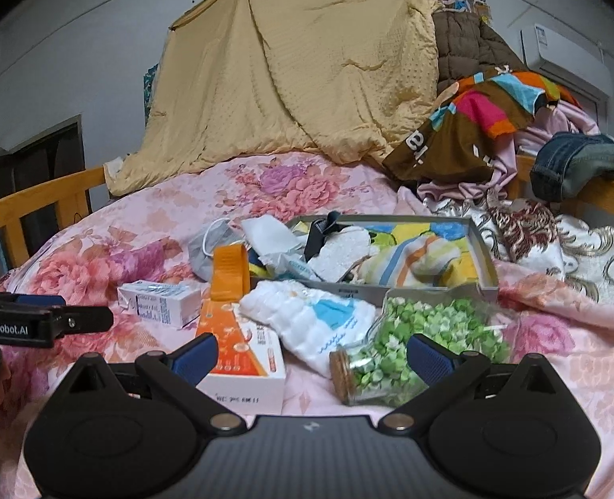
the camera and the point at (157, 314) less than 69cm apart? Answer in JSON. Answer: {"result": true}
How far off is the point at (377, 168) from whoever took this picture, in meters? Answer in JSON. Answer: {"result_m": 0.807}
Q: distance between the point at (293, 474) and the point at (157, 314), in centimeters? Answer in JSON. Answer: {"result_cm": 33.8}
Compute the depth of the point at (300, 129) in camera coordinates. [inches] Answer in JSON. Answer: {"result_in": 35.1}
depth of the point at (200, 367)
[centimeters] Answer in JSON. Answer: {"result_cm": 10.7}
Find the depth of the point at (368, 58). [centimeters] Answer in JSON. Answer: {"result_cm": 95.9}
